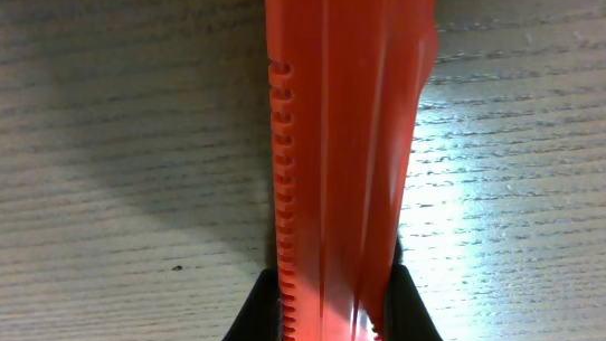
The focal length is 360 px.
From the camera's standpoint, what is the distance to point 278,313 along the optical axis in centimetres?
7.4

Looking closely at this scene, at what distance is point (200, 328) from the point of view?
11.6 centimetres

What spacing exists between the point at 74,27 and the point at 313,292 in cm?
6.7

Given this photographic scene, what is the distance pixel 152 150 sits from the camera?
0.252 feet

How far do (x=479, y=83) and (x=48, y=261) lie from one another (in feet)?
0.368

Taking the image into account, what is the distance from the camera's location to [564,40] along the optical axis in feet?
0.196

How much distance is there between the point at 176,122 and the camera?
7.3 centimetres

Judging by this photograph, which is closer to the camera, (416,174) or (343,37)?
(343,37)

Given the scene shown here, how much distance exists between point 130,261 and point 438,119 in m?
0.084

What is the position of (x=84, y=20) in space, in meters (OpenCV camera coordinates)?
(-0.037, -0.025, 0.062)

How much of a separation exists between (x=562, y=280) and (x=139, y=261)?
11.6 cm

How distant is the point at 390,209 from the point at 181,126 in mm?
44

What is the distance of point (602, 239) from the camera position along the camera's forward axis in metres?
0.088

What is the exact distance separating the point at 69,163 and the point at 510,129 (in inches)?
3.63

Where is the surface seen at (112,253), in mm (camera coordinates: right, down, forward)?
(-49, 21, 96)

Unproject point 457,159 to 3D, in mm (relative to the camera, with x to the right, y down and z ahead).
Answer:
(33, -2, 75)

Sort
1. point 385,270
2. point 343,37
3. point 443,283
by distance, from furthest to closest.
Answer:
point 443,283 → point 385,270 → point 343,37

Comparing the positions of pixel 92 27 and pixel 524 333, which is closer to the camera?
pixel 92 27

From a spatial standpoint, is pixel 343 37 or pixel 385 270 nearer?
pixel 343 37

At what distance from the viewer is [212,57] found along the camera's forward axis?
0.065 metres

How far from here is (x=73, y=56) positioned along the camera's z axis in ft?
0.215

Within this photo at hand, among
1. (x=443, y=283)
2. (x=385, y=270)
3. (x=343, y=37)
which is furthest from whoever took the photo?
(x=443, y=283)

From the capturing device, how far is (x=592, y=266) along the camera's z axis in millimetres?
94
